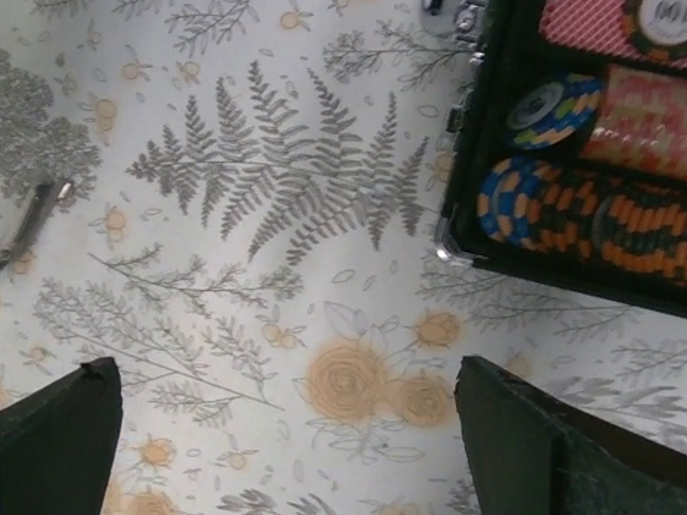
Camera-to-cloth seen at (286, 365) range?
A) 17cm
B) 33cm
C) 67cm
B) 33cm

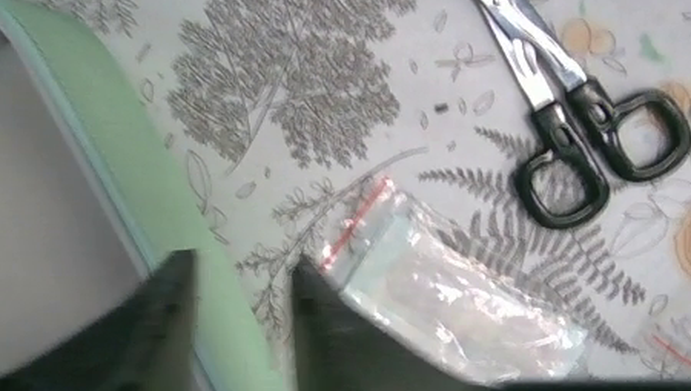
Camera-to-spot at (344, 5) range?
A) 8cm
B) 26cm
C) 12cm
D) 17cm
B) 26cm

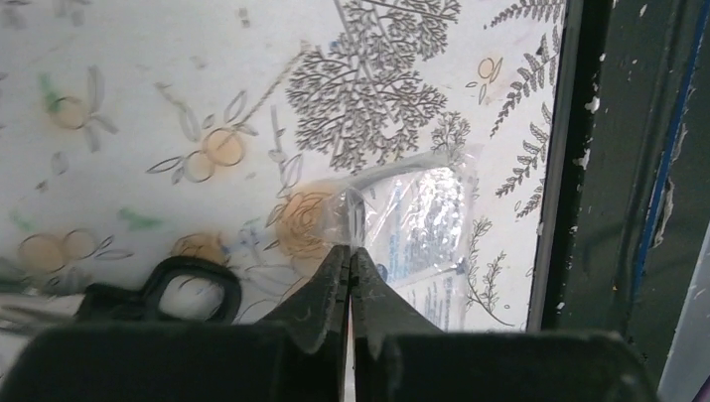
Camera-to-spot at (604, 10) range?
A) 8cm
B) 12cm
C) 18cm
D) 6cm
C) 18cm

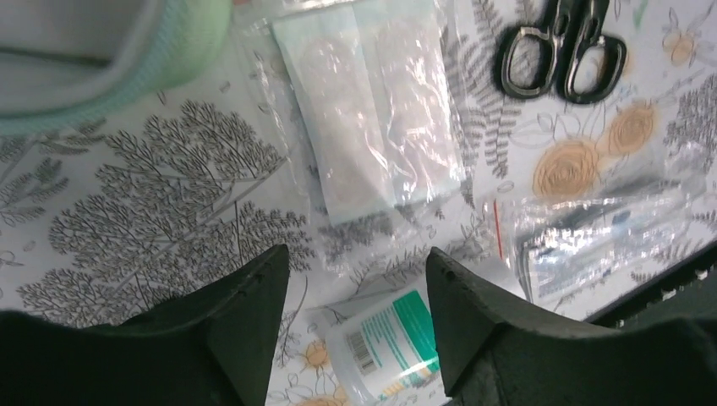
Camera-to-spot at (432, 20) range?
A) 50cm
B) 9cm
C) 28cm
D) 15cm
D) 15cm

